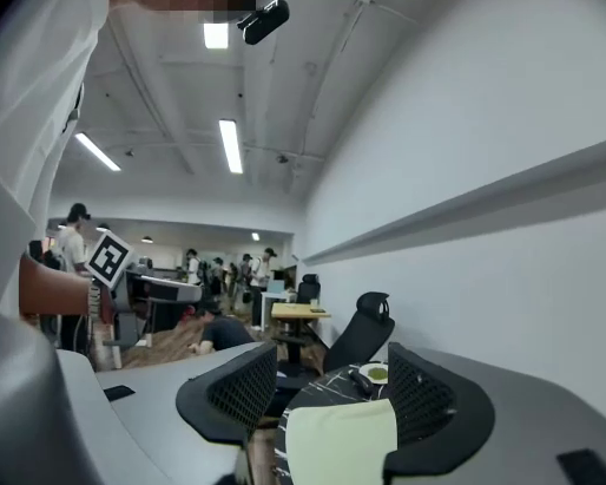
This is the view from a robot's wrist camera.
<question>Would point <304, 300> be farther from the viewpoint than point <229, 341>?</question>
<answer>yep</answer>
<question>Distance to point <361, 207> exceeds distance to point <283, 400> by how much? Round it.</question>
<answer>0.9 metres</answer>
<question>How far does the camera sit from point <340, 117>? Round it.</question>
<answer>2.0 metres</answer>
<question>How far is point <359, 137> beyond point <471, 203> as seen from the camera? Round it.</question>
<answer>1.1 metres</answer>
<question>What's the distance between point <283, 400> and point <471, 203>? Round it.</question>
<answer>1.3 metres</answer>
